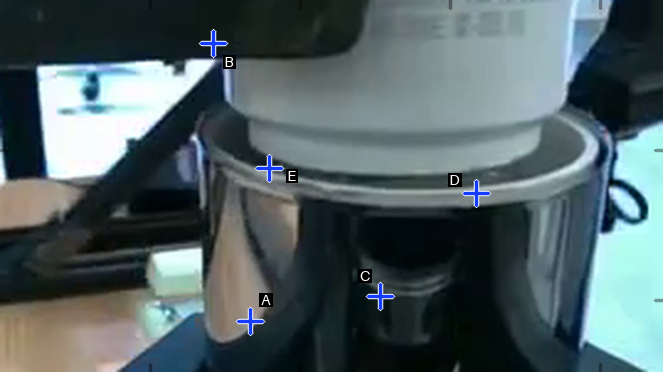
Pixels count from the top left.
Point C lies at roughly 71 millimeters from the camera.
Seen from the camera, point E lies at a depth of 72 millimeters.
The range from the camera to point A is 76 millimeters.
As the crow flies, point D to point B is 25 millimeters.
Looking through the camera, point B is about 62 millimeters away.
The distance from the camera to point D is 68 millimeters.
